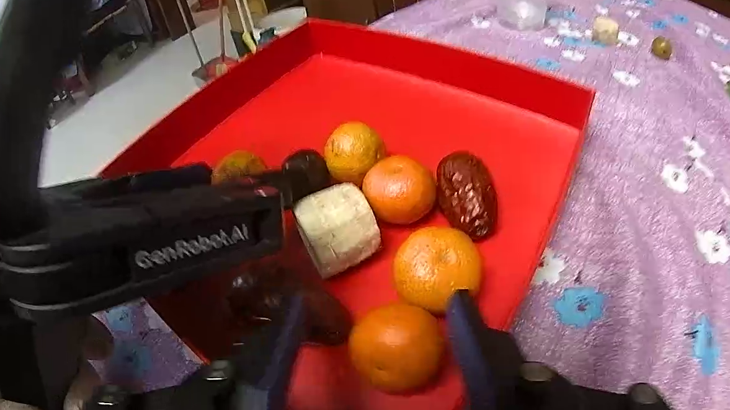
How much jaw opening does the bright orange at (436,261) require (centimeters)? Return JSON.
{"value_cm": 3.4}
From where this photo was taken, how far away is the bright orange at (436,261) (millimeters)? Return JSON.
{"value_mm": 139}
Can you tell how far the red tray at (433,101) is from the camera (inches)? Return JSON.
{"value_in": 10.0}
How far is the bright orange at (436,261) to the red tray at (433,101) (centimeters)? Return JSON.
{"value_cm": 14.7}
